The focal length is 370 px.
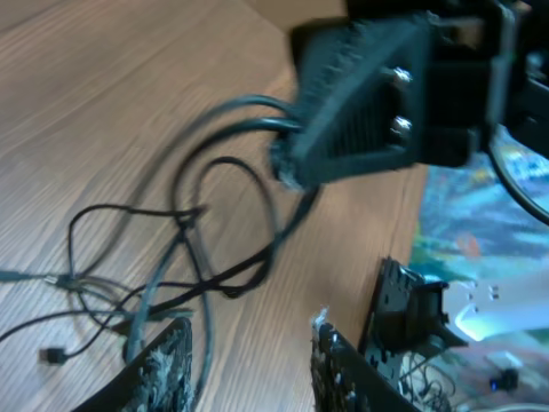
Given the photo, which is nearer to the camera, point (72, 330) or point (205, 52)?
point (72, 330)

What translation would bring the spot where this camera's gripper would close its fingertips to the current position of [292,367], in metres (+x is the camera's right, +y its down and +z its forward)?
(0.031, 0.202, 0.446)

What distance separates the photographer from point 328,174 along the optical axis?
0.145 meters

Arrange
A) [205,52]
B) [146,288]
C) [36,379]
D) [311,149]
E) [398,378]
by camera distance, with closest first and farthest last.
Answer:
[311,149] < [36,379] < [146,288] < [398,378] < [205,52]

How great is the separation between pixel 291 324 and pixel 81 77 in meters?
0.515

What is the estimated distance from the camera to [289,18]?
88.4 cm

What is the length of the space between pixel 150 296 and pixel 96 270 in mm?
77

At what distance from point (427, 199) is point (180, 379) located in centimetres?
115.9

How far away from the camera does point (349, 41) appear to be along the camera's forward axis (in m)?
0.160

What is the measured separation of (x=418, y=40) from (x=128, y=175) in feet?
1.590

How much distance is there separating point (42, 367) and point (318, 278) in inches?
16.18

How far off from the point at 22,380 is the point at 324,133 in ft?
1.433

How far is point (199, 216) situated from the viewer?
0.577 m

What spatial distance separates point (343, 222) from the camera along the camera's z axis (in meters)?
0.719

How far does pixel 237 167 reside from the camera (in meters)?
0.655

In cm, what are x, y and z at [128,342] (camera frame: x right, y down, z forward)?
(-17.9, 16.8, 44.7)

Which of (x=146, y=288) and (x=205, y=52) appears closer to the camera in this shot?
(x=146, y=288)

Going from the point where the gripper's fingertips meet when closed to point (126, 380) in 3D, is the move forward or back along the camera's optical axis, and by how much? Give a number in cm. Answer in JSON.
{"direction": "back", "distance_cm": 3.4}

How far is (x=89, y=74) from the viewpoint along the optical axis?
593mm

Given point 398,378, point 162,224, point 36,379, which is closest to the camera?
point 36,379

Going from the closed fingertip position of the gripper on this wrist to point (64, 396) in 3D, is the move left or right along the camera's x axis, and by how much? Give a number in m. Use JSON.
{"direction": "left", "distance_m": 0.227}

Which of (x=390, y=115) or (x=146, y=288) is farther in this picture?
(x=146, y=288)

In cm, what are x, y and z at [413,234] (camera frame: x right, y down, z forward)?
(29.5, 6.0, 80.4)

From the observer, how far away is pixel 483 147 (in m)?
0.175

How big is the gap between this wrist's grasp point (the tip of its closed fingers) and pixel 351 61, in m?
0.113

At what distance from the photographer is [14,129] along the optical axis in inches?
19.55

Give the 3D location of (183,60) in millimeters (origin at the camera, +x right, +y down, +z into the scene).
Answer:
(-176, -282, 709)
